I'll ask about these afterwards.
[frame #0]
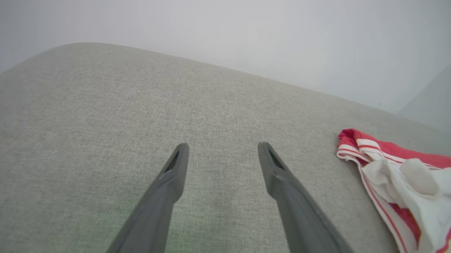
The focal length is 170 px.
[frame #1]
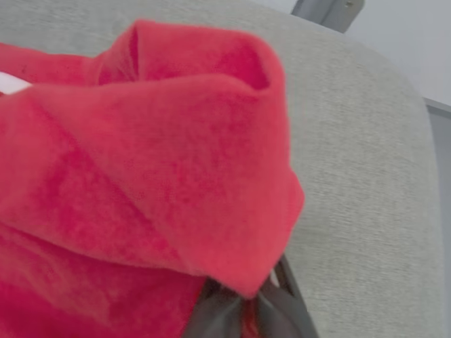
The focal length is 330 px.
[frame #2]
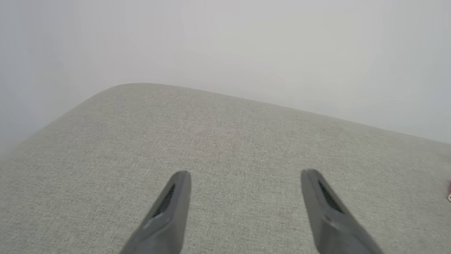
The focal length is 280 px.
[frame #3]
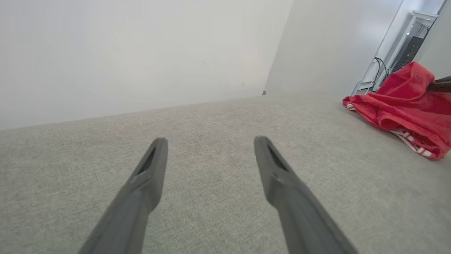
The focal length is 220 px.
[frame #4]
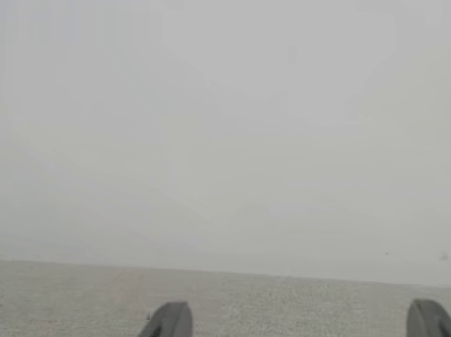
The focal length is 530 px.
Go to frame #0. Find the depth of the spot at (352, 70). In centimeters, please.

The spot at (352, 70) sits about 55.9 cm away.

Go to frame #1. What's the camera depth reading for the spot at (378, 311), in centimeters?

It's roughly 23.6 cm from the lens.

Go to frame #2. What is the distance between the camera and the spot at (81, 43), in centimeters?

Approximately 62.3 cm.

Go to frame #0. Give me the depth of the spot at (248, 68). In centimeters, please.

It's about 51.9 cm away.

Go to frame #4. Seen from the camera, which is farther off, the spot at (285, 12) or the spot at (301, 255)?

The spot at (301, 255) is the more distant one.

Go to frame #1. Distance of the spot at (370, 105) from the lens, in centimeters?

The spot at (370, 105) sits about 28.1 cm away.

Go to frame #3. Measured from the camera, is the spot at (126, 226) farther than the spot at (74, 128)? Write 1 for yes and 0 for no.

0

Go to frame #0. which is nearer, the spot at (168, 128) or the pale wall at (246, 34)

The spot at (168, 128) is closer to the camera.

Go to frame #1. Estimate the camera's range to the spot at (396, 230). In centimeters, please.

26.1 cm or so.

